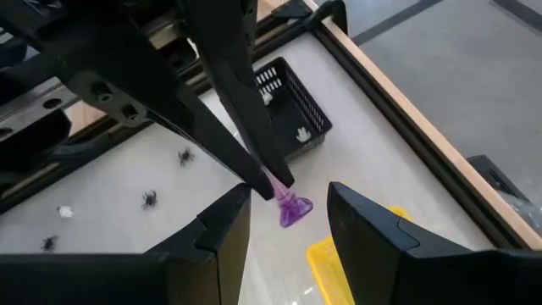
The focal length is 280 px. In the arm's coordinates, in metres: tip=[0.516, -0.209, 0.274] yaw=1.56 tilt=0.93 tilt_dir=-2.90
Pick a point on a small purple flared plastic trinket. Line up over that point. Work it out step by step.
Small purple flared plastic trinket: at (294, 208)
Going straight down, the gripper lands at: (296, 198)
Error right in the image ≈ 0.002 m
Error up in the image ≈ -0.008 m
Image right, in the arm's axes = (cos(yaw), sin(yaw)) = (cos(1.56), sin(1.56)) = (0.011, 1.000)
Image up, in the arm's axes = (-sin(yaw), cos(yaw)) = (-1.000, 0.011)
Move = error right × image right + error up × image up = 0.002 × (0.011, 1.000) + (-0.008) × (-1.000, 0.011) = (0.008, 0.002) m
Target = tip + move = (0.516, -0.209) + (0.008, 0.002) = (0.524, -0.207) m
Distance to move = √(0.008² + 0.002²) = 0.008 m
Already lined up (within 0.02 m)? 0.008 < 0.02, so yes
